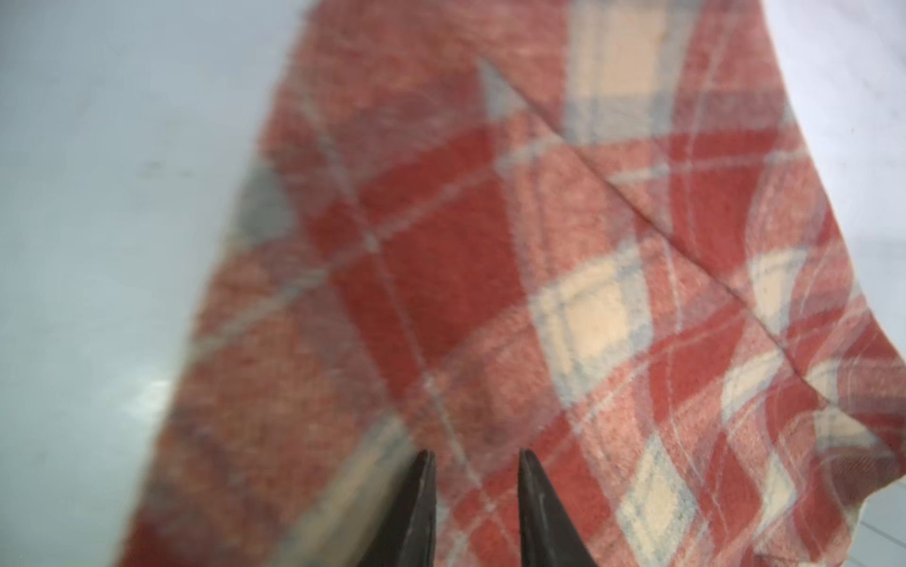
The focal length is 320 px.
1. Compute the displacement from the fingertips to the plaid cloth at 442,269 in the end-effector frame.
Options: left: 0.2in, down: 2.0in, forward: 0.7in | left: 0.2in, up: 2.0in, forward: 0.7in
left: 0.2in, up: 2.0in, forward: 0.7in
